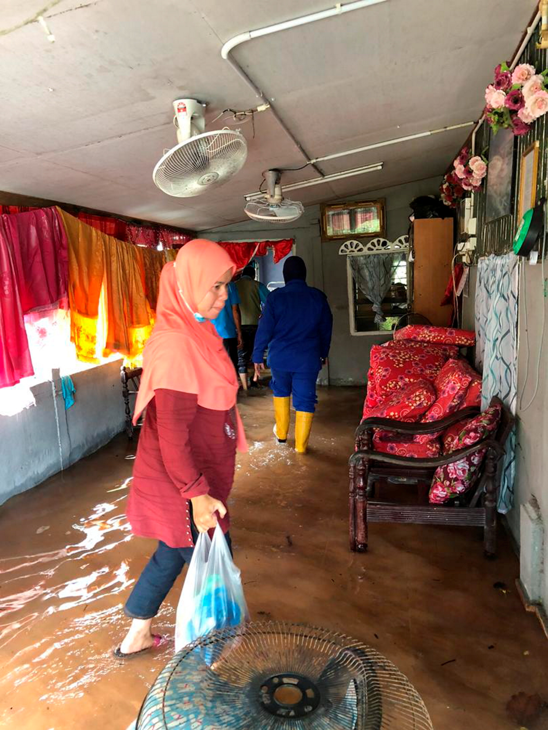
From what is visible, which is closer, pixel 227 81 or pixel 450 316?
pixel 227 81

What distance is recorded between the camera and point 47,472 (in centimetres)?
371

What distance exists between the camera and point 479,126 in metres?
3.61

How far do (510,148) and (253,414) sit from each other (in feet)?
11.3

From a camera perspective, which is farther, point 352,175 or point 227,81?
point 352,175

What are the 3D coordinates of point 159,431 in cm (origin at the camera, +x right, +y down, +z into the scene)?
(-34, 20, 148)

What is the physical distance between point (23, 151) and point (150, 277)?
2.43m

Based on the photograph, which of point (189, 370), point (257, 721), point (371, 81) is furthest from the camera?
point (371, 81)

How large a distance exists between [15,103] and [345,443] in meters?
3.30

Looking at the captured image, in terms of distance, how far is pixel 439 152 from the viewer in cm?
458

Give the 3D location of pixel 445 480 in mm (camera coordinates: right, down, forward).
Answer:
(827, 557, 2422)

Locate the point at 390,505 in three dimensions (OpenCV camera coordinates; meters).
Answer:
(0.57, 0.68, 2.45)

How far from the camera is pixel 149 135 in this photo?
8.48 ft

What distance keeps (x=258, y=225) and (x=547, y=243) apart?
4939mm

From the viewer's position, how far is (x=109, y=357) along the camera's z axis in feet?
14.3

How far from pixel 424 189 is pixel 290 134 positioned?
342 cm

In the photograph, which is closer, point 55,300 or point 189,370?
point 189,370

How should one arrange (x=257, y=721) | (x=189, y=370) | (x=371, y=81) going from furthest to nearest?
(x=371, y=81), (x=189, y=370), (x=257, y=721)

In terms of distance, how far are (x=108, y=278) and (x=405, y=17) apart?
2856 millimetres

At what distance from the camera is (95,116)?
2.21 meters

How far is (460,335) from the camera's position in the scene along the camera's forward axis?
151 inches

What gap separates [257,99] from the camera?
244 centimetres

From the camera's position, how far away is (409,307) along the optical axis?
624 centimetres
